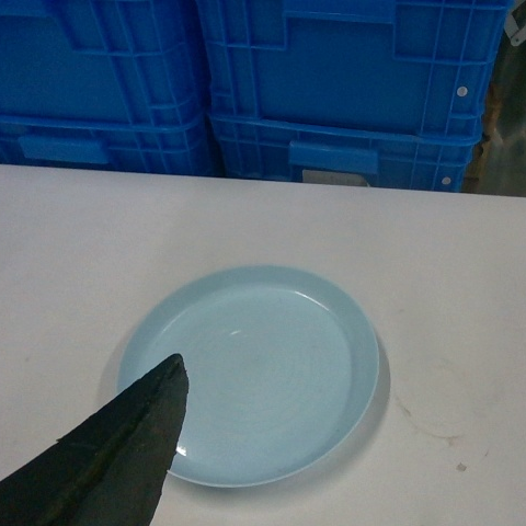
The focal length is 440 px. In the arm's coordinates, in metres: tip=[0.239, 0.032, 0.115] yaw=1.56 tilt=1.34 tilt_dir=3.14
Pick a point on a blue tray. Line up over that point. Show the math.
Blue tray: pixel (250, 367)
Spot straight below the gripper: below the image
Gap right in the image ≈ -0.070 m
Gap up in the image ≈ 0.132 m
Image right, in the arm's axes = (cos(yaw), sin(yaw)) = (cos(1.56), sin(1.56)) = (0.011, 1.000)
Image up, in the arm's axes = (-sin(yaw), cos(yaw)) = (-1.000, 0.011)
Move = gap right · image right + gap up · image up = -0.070 · (0.011, 1.000) + 0.132 · (-1.000, 0.011) = (-0.133, -0.069) m
Goal = tip + move = (0.239, 0.032) + (-0.133, -0.069) = (0.106, -0.037) m
Distance to move = √((-0.133)² + (-0.069)²) = 0.150 m
Lined up before moving (within 0.02 m)? 0.150 ≥ 0.02, so no
